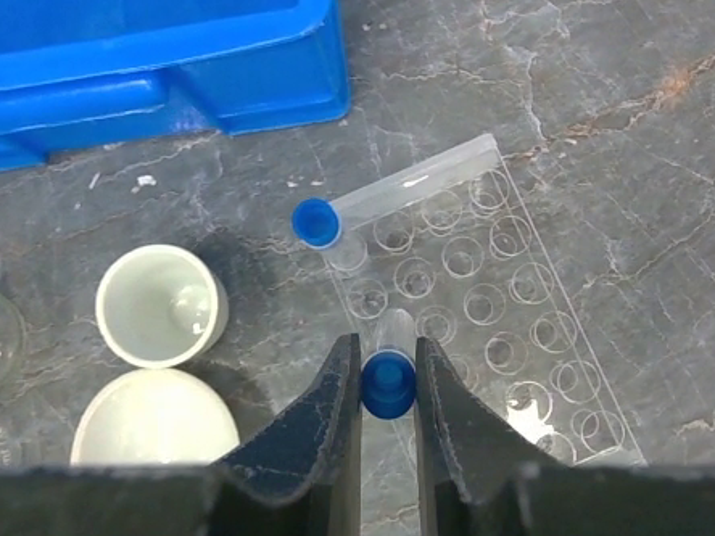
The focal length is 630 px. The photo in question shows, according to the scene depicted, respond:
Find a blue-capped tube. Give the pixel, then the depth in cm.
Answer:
(387, 387), 12.9 cm

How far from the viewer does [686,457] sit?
23.7 cm

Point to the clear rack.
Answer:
(532, 343)

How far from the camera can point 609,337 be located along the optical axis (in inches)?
9.71

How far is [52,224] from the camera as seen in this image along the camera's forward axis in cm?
28.1

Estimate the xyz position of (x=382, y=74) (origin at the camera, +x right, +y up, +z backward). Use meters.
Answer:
(0.011, 0.084, -0.273)

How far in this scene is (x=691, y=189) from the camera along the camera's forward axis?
251 mm

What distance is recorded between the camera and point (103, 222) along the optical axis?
27.8cm

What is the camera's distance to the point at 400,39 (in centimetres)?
27.4

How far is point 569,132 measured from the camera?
0.852ft

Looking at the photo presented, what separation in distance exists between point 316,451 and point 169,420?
177mm

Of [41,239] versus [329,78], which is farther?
[41,239]

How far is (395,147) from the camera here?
0.268 meters

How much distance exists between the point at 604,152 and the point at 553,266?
0.176ft

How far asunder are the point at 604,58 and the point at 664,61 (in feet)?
0.083

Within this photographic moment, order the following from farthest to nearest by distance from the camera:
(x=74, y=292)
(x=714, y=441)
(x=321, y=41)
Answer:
1. (x=74, y=292)
2. (x=714, y=441)
3. (x=321, y=41)

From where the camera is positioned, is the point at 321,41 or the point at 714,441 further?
the point at 714,441

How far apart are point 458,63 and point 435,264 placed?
8.9cm

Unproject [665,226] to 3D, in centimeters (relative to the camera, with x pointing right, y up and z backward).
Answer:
(12.7, 1.7, -25.0)
